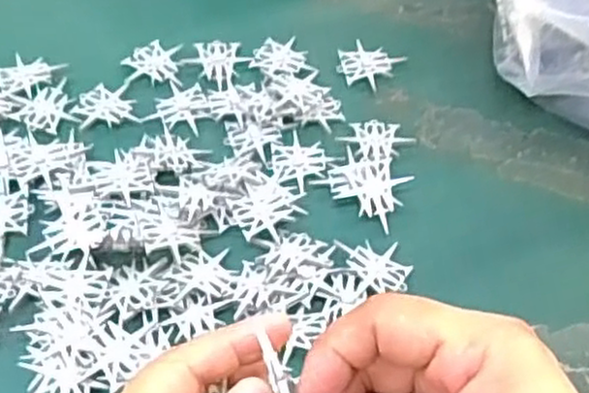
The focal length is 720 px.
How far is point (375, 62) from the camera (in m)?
0.427
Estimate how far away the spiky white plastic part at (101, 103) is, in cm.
40.6
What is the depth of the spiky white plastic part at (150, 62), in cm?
42.4
